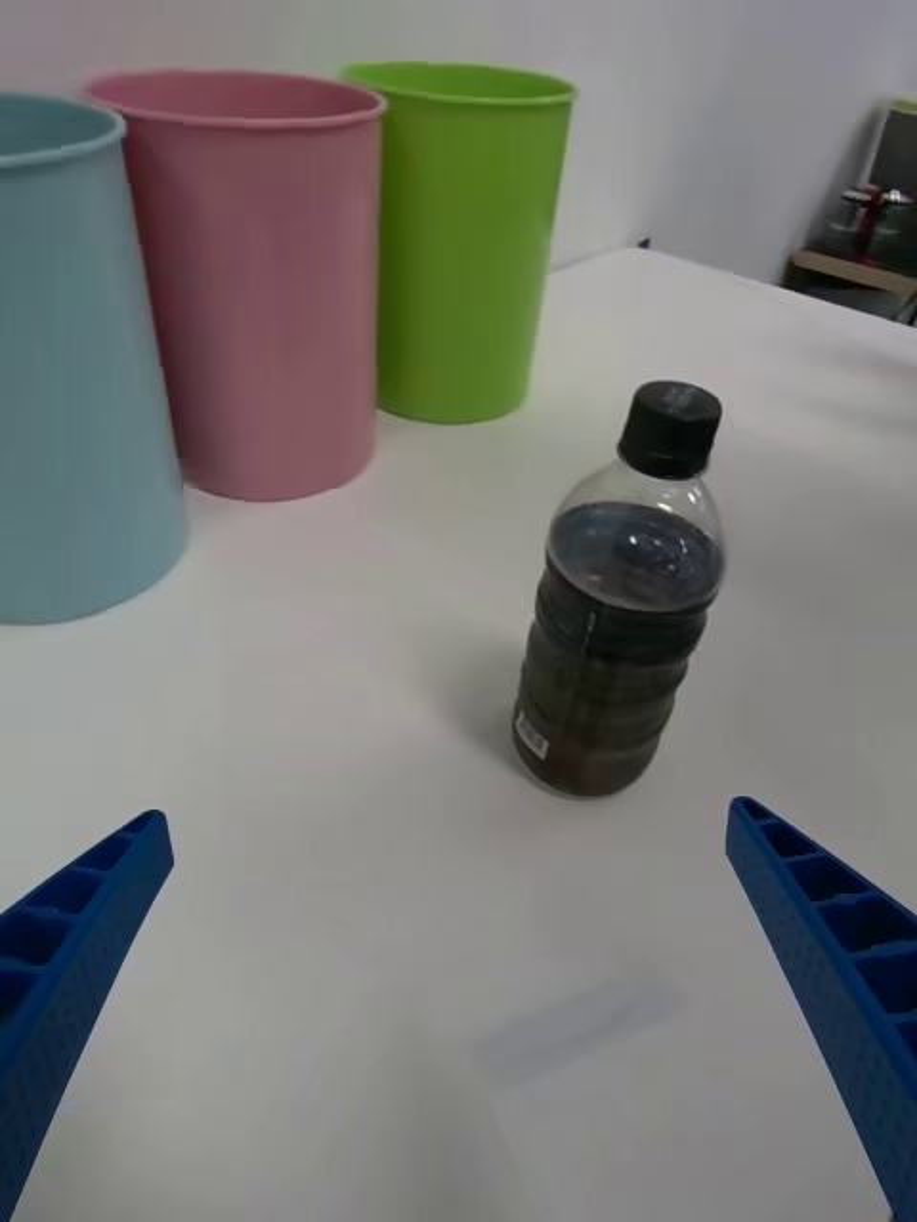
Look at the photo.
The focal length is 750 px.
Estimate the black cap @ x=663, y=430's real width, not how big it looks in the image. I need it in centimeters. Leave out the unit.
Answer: 2.8
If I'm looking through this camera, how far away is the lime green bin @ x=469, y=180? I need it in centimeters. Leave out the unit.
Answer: 47.7
